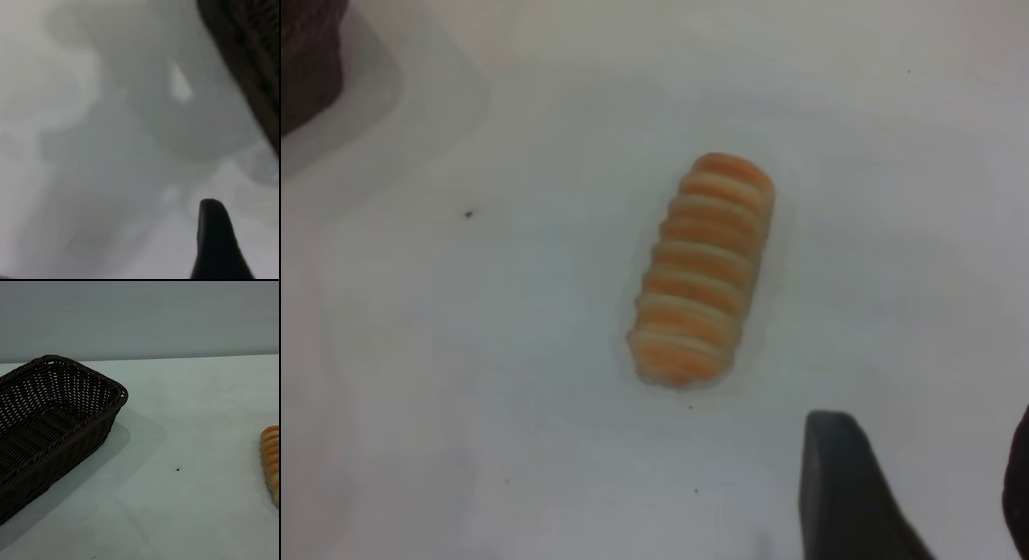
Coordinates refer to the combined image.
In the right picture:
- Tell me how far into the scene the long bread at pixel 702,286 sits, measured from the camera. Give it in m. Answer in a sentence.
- From the viewpoint of this photo, the long bread at pixel 702,286 is 0.392 metres away.
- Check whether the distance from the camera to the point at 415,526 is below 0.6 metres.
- yes
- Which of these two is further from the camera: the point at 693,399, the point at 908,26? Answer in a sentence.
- Looking at the point at 693,399 and the point at 908,26, the one further back is the point at 908,26.
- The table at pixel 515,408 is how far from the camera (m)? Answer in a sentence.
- In camera coordinates, the table at pixel 515,408 has a depth of 0.411 metres.
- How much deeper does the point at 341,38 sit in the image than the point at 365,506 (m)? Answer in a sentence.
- The point at 341,38 sits deeper in the scene than the point at 365,506, by 0.121 metres.
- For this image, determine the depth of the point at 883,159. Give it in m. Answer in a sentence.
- The point at 883,159 lies at roughly 0.467 metres from the camera.
